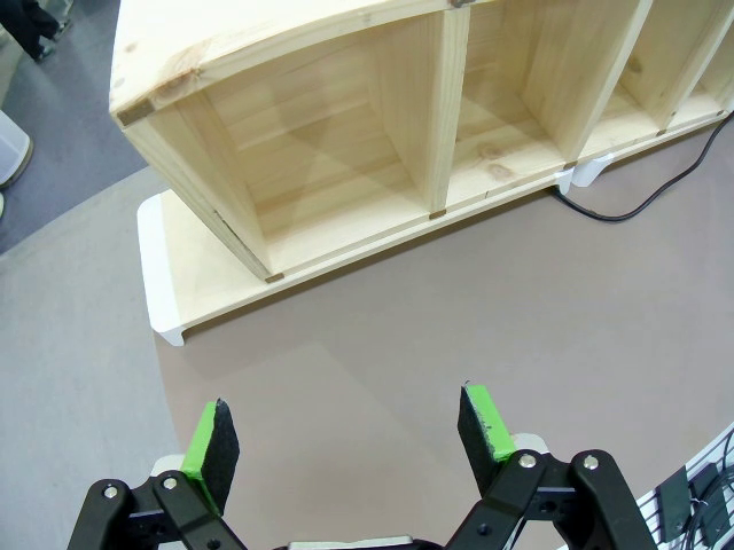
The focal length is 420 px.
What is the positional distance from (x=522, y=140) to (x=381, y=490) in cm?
44.0

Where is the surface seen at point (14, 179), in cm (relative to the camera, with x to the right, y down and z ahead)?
(-210.8, -60.9, 178.9)

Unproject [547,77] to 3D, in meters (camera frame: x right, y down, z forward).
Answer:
(0.209, -0.236, 0.410)

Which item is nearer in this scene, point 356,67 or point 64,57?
point 356,67

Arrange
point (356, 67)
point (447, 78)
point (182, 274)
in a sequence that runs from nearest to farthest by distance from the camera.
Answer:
point (447, 78) < point (356, 67) < point (182, 274)

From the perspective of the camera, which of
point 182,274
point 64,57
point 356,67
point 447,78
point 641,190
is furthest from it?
point 64,57

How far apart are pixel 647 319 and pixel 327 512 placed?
45.3 centimetres

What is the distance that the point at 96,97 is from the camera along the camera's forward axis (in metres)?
1.84

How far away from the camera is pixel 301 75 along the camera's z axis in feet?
1.40

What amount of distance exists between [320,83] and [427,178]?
179 mm

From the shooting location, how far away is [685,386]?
0.41m

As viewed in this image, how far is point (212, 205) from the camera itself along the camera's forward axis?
0.30 m

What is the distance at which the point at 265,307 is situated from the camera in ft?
1.64

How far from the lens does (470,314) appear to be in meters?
0.47

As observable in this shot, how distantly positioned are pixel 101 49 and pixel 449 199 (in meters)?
2.75

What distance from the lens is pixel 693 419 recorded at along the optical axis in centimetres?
39.3

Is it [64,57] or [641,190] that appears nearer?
[641,190]

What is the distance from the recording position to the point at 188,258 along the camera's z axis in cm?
47.7

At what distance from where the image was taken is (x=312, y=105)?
0.47 m

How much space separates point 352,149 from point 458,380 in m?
0.30

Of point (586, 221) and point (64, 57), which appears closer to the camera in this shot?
point (586, 221)

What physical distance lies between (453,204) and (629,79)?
0.35 m

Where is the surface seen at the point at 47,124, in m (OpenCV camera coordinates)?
(-1.933, -0.950, 1.859)
